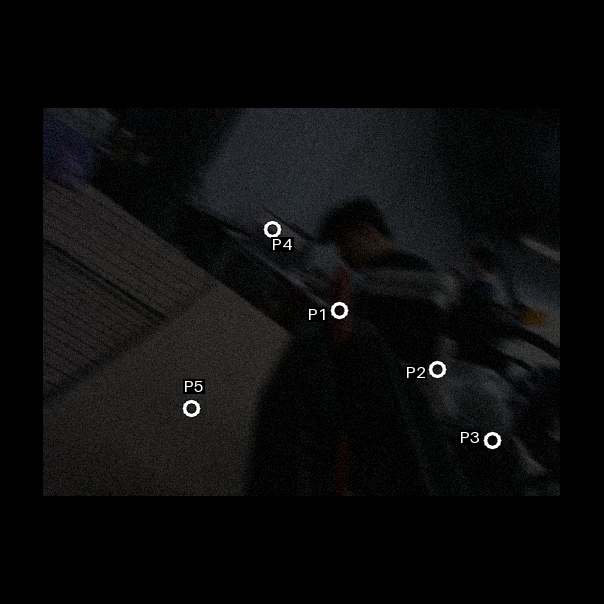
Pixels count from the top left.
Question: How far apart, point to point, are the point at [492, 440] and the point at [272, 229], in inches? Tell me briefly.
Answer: Roughly 62.3 inches in a straight line.

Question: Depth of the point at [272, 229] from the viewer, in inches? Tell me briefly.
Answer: About 65.1 inches.

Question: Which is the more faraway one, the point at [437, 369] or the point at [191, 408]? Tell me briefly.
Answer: The point at [191, 408], I'd say.

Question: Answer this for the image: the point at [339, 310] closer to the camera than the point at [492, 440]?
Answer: yes

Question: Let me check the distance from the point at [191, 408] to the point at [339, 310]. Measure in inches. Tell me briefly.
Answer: Straight line: 8.6 inches.

